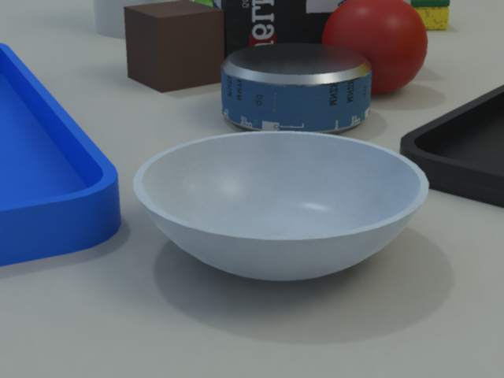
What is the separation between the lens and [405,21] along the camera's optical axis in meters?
0.501

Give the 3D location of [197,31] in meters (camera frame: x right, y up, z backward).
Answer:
(-0.035, 0.100, -0.538)

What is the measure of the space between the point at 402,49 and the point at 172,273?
250mm

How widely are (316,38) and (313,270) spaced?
305 millimetres

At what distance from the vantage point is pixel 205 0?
717mm

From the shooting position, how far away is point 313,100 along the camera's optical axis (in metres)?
0.443

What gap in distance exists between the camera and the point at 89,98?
52.8 centimetres

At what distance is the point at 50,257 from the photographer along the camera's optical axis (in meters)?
0.324

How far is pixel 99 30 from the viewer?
70.2 cm

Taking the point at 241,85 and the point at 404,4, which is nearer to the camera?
the point at 241,85

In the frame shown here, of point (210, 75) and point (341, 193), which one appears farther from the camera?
point (210, 75)

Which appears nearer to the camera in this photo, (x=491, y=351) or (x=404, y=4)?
(x=491, y=351)

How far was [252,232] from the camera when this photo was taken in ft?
1.098

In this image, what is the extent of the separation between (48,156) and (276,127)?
0.119 metres

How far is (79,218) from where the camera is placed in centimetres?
32.4

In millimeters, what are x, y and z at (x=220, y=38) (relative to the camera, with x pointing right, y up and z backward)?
(-21, 98, -550)

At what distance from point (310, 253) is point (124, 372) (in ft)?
0.229
